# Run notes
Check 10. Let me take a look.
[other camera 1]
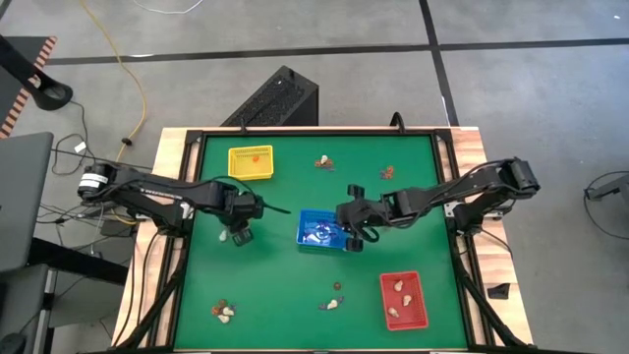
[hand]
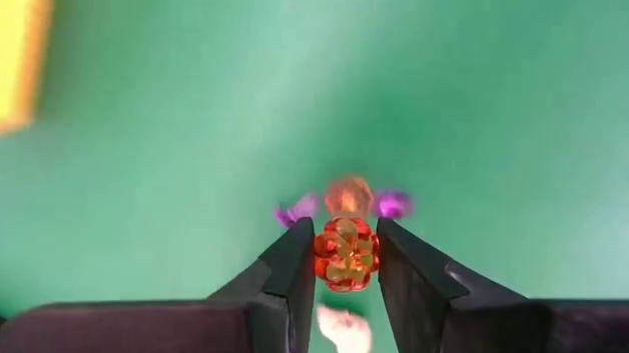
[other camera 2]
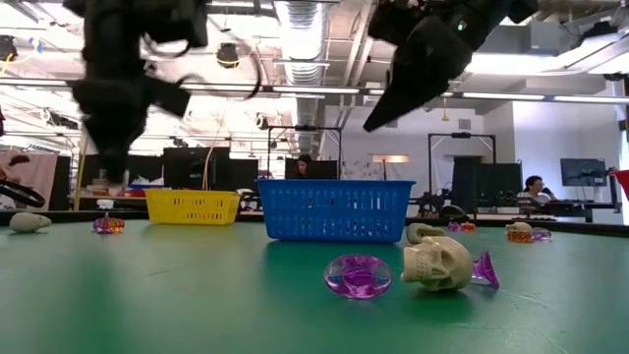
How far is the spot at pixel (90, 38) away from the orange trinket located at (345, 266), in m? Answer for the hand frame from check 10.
0.14 metres.

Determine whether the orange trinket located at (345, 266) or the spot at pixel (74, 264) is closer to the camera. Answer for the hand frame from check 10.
The orange trinket located at (345, 266).

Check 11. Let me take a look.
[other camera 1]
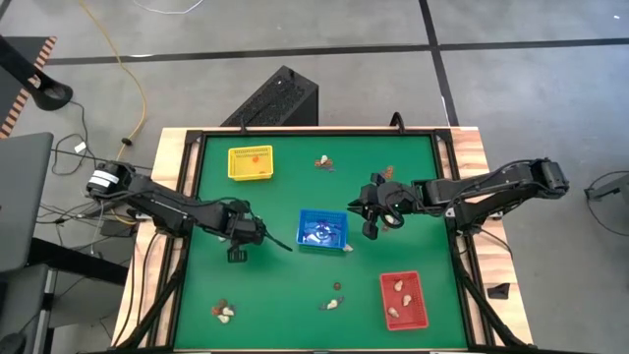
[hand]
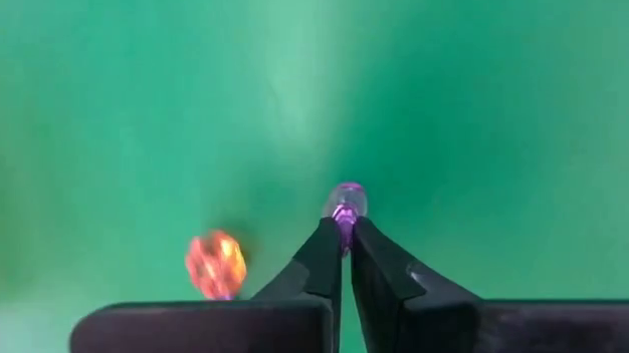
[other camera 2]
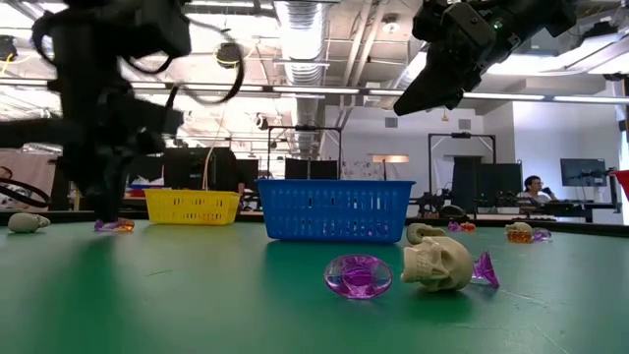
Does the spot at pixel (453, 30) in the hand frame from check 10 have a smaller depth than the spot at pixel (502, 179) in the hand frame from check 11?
No.

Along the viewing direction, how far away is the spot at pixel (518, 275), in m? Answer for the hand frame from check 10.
0.15 metres.

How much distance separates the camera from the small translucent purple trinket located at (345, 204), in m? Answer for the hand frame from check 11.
0.11 metres.

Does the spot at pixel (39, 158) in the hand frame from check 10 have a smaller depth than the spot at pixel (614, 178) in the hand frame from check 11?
No.

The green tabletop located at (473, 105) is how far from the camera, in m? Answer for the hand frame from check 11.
0.10 metres.

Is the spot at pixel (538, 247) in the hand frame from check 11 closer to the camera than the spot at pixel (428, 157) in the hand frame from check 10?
Yes.

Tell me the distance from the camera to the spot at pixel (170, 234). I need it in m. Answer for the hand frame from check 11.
0.12 metres.

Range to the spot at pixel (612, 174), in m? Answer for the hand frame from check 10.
0.14 metres.

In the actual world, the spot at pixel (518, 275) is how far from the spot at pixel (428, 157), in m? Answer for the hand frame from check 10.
0.07 metres.

